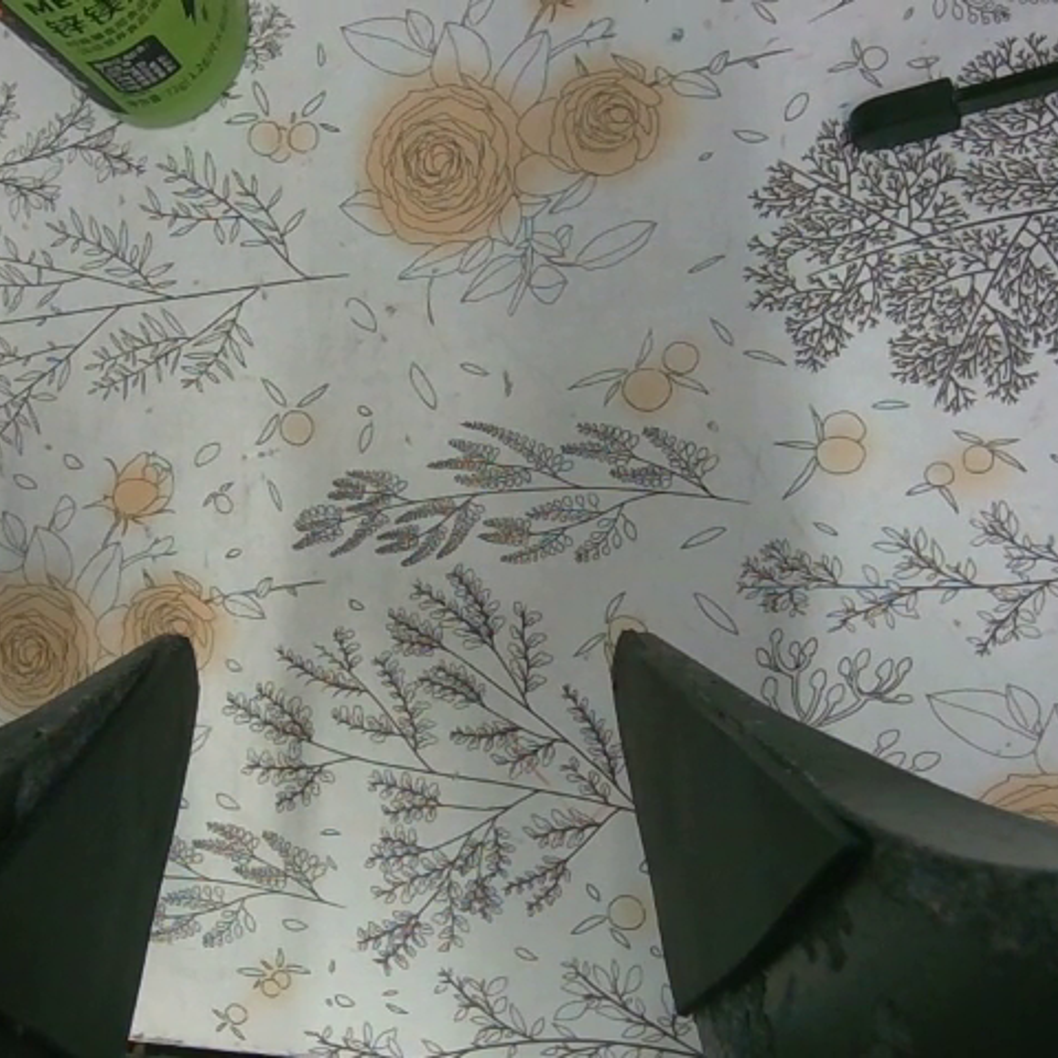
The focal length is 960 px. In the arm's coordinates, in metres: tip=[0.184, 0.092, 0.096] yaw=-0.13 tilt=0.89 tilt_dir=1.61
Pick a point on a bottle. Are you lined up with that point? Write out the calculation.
Bottle: at (148, 54)
Spot straight below the gripper: (480, 610)
Error right in the image ≈ -0.074 m
Error up in the image ≈ 0.132 m
Image right, in the arm's axes = (cos(yaw), sin(yaw)) = (cos(-0.13), sin(-0.13)) = (0.992, -0.130)
Image up, in the arm's axes = (-sin(yaw), cos(yaw)) = (0.130, 0.992)
Move = error right × image right + error up × image up = -0.074 × (0.992, -0.130) + 0.132 × (0.130, 0.992) = (-0.056, 0.141) m
New position = tip + move = (0.184, 0.092) + (-0.056, 0.141) = (0.128, 0.233) m
Distance to move = √((-0.056)² + 0.141²) = 0.152 m
Lined up (within 0.02 m)? 0.152 ≥ 0.02, so no
